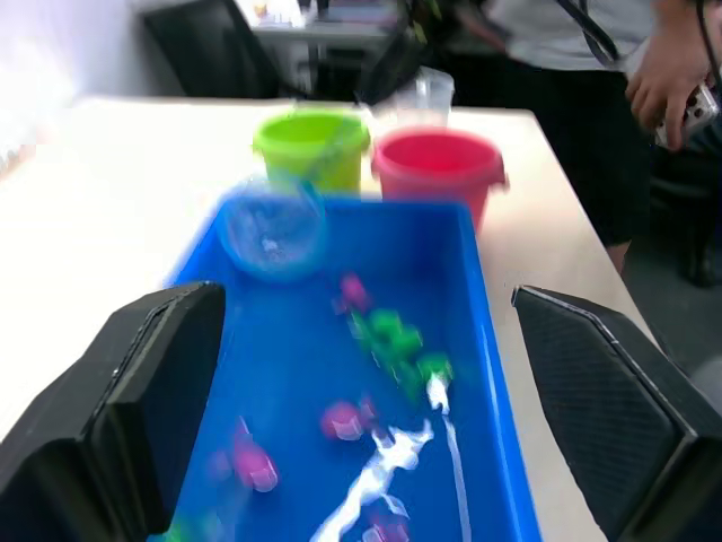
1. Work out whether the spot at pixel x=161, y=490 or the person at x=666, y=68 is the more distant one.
The person at x=666, y=68
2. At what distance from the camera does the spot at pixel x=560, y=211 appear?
~502 mm
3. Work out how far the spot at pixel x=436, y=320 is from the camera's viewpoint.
~325 mm
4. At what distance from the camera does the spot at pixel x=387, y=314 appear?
~332 mm
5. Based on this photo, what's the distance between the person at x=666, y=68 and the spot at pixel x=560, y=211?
~198 mm
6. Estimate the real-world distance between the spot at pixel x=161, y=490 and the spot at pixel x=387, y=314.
~273 mm
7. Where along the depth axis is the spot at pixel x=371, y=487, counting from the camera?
~230 mm
